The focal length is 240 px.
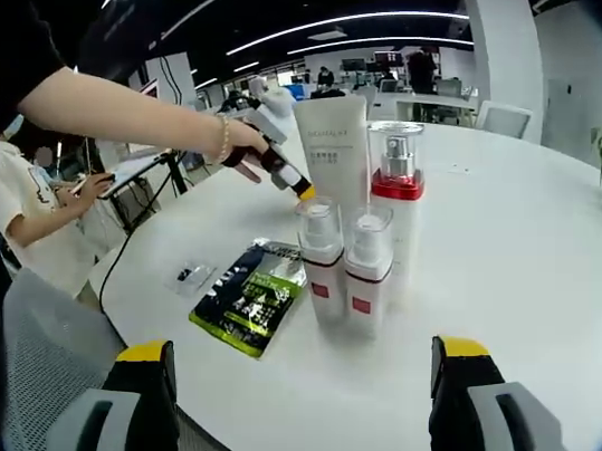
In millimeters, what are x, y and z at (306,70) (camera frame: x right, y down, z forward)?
(123, -3584, 4615)

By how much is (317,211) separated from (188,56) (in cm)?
541.6

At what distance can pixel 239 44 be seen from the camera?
376.8 cm

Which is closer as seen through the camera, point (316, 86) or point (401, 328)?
point (401, 328)

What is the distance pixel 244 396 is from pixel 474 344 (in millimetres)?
181

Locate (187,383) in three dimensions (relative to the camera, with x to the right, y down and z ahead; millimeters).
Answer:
(-113, 154, 174)

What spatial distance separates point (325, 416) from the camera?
13.7cm

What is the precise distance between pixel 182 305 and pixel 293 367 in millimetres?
173

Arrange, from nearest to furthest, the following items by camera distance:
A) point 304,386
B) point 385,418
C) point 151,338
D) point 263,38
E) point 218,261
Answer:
point 385,418 < point 304,386 < point 151,338 < point 218,261 < point 263,38

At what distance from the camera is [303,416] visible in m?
0.140

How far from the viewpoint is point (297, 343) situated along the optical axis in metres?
0.202

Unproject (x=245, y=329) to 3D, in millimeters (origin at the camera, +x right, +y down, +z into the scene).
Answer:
(-58, 107, 221)

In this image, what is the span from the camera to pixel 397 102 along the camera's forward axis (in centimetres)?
197.1

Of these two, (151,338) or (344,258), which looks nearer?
(344,258)

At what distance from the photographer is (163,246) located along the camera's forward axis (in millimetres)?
408

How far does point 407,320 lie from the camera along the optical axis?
195 millimetres

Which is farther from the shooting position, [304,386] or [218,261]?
[218,261]

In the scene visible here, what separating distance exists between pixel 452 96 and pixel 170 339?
4.013 m

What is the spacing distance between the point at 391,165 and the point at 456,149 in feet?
1.976

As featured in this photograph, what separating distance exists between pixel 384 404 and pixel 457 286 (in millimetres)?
149

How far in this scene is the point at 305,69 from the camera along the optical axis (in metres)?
4.604

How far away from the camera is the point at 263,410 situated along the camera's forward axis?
5.85 inches

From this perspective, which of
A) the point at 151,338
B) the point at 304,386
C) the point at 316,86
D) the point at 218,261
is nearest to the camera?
the point at 304,386
